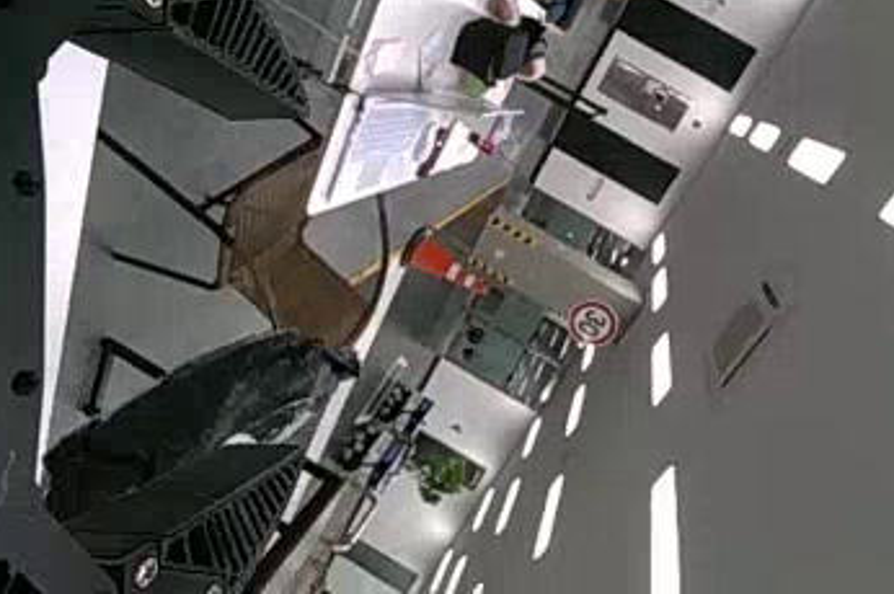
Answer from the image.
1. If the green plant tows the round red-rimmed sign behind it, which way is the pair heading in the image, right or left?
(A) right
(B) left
(B)
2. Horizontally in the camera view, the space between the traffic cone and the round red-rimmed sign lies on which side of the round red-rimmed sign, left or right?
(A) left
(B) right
(A)
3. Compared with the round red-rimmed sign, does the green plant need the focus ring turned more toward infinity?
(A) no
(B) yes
(B)
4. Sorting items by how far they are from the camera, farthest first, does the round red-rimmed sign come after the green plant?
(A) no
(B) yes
(B)
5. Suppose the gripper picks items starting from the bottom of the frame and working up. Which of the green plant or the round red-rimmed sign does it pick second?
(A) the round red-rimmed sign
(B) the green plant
(A)
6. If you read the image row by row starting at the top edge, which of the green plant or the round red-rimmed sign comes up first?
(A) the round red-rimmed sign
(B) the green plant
(A)
